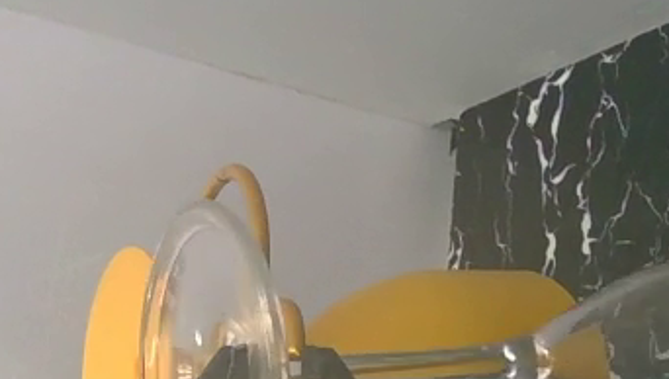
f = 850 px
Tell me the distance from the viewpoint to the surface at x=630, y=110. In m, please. 0.562m
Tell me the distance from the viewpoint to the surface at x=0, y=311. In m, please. 0.585m
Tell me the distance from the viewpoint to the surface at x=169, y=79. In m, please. 0.677m
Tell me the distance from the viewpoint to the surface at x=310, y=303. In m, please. 0.700m
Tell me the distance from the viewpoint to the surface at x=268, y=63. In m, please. 0.686m
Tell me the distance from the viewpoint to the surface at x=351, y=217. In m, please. 0.733m
